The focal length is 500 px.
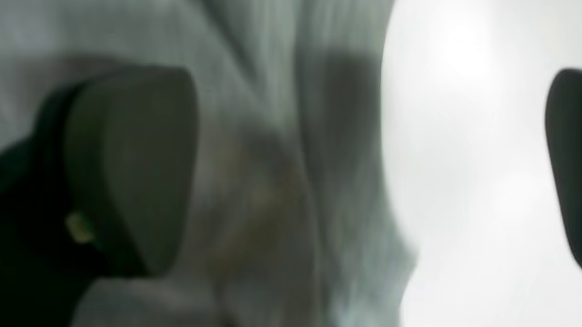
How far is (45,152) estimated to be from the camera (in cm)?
7.1

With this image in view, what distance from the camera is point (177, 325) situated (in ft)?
0.570

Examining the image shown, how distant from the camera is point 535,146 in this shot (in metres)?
0.183

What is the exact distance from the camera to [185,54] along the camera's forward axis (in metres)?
0.119

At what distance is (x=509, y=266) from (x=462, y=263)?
0.021m

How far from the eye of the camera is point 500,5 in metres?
0.169

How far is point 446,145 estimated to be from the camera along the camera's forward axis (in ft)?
0.593

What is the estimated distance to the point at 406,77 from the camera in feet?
0.568

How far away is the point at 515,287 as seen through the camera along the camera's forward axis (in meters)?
0.195

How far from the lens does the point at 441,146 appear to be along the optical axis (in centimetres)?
18.1

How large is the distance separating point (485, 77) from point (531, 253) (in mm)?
75

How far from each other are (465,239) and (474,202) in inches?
0.60

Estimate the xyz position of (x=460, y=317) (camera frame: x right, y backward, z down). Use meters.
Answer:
(0.068, -0.196, 0.062)

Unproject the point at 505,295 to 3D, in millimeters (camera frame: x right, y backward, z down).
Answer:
(87, -196, 54)

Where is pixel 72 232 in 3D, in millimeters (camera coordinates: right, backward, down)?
(-30, -77, 10)
